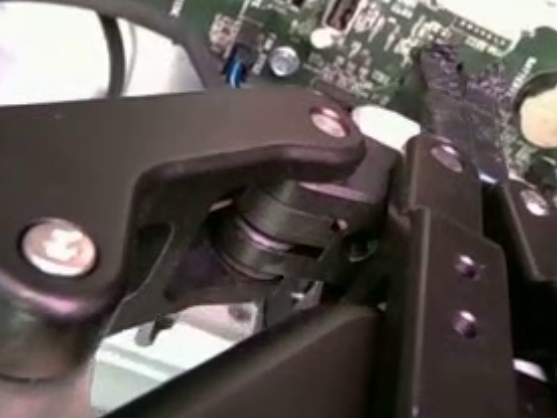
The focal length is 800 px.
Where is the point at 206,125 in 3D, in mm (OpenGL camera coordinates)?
(-9, 10, -101)

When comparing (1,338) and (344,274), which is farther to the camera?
(344,274)

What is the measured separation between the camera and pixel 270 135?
0.105 metres

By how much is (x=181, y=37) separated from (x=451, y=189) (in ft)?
0.348

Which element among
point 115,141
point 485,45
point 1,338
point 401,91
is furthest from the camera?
point 485,45

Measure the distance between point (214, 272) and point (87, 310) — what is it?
0.039m

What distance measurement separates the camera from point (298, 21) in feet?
0.672

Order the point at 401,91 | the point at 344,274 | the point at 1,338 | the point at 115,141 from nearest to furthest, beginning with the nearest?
the point at 1,338, the point at 115,141, the point at 344,274, the point at 401,91

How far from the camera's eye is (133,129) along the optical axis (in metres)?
0.094

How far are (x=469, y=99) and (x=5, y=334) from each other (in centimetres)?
10.4

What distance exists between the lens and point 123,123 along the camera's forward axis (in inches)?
3.70

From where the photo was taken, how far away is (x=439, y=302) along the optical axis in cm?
8.3

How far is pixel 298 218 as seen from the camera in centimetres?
11.0

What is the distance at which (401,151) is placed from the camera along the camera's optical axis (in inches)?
4.83

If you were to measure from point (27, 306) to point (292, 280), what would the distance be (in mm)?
51

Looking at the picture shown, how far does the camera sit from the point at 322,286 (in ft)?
0.387

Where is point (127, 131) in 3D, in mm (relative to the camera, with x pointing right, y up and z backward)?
(-17, 9, -93)

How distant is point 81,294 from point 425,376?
3.1 centimetres

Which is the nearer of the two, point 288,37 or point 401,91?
point 401,91

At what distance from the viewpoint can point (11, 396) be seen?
72 millimetres

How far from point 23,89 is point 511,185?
0.168 m

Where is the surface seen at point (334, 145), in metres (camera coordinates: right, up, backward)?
(0.008, 0.009, -0.110)

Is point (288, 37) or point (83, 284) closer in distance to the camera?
point (83, 284)
